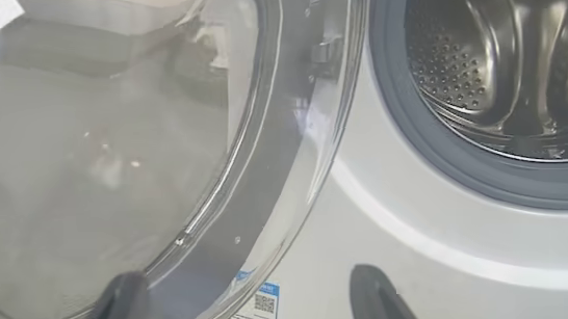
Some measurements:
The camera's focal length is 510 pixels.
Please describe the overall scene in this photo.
The photo is a close view of the front of a white front-loading laundry machine. A transparent door with a grey band fills the left side, while a shiny metal drum surrounded by a grey seal is visible at the upper right. Two dark, blurred gripper tips appear at the bottom edge, near a blue and white sticker.
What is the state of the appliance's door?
Open
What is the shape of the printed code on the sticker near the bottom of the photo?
The printed code is square.
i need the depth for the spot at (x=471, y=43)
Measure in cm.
46 cm
